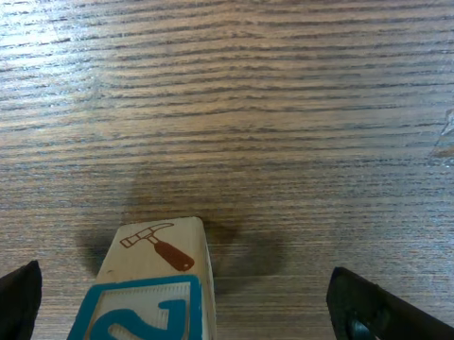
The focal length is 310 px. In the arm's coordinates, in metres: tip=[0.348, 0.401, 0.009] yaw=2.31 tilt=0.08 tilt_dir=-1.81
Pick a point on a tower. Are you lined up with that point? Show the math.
Tower: at (157, 254)
Going straight down, the gripper lands at: (186, 248)
Offset right in the picture ≈ -0.008 m
Offset up in the picture ≈ 0.011 m
Picture right, in the arm's axes = (cos(yaw), sin(yaw)) = (cos(2.31), sin(2.31)) = (-0.674, 0.739)
Picture up, in the arm's axes = (-sin(yaw), cos(yaw)) = (-0.739, -0.674)
Move = offset right × picture right + offset up × picture up = -0.008 × (-0.674, 0.739) + 0.011 × (-0.739, -0.674) = (-0.003, -0.013) m
Target = tip + move = (0.348, 0.401) + (-0.003, -0.013) = (0.345, 0.388) m
Length of the move = √((-0.003)² + (-0.013)²) = 0.013 m
Lined up (within 0.02 m)? 0.013 < 0.02, so yes
